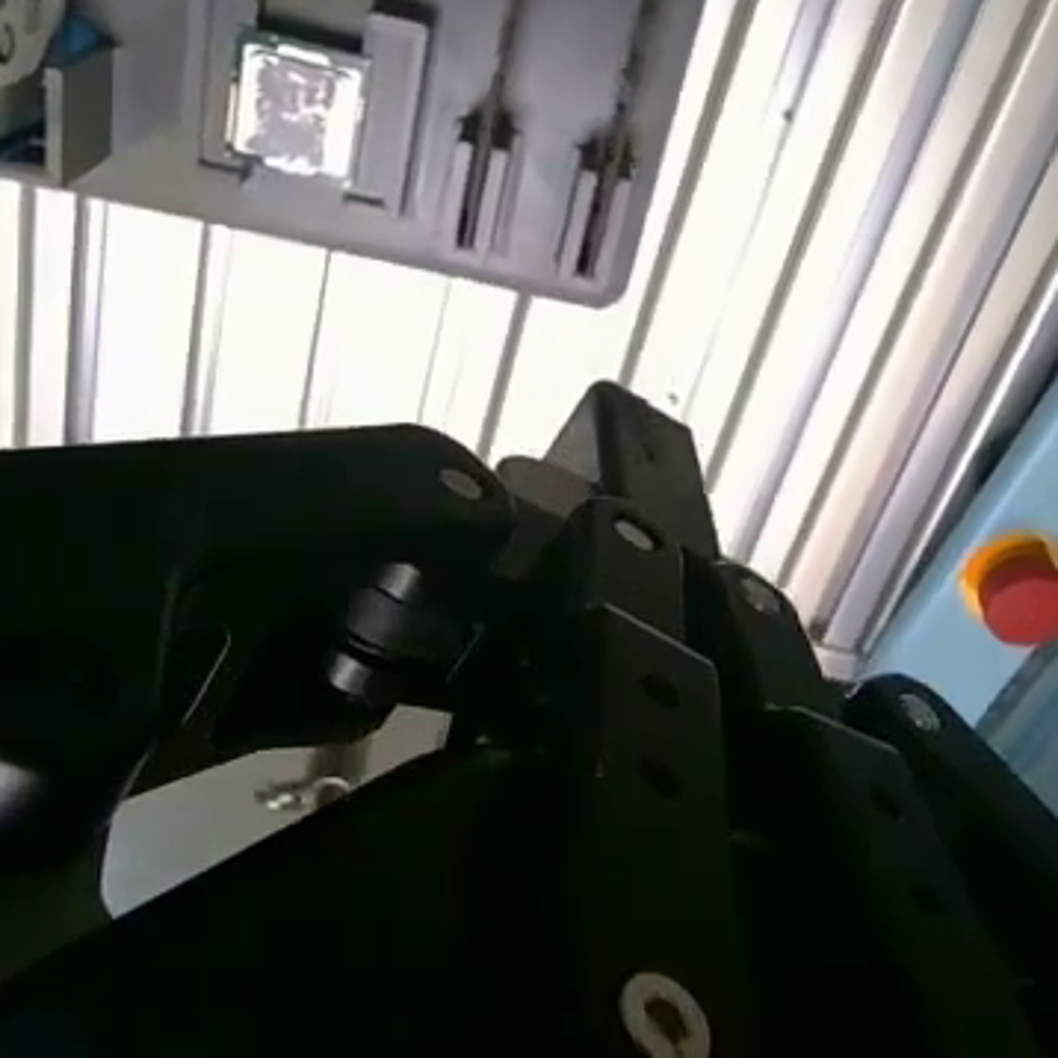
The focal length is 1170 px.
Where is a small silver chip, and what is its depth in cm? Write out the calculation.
Position in the image: (299, 96)
Opposite edges: (231, 95), (361, 121)
Size in the image = √((361 − 231)² + (121 − 95)²) = 133 px
Physical size ≈ 3.7 cm
Depth = focal length × physical size ÷ size in the image = 1170 × 3.7 ÷ 133 = 32.5 cm
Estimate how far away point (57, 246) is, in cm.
37.0
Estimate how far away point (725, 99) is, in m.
0.344
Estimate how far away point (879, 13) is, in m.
0.331
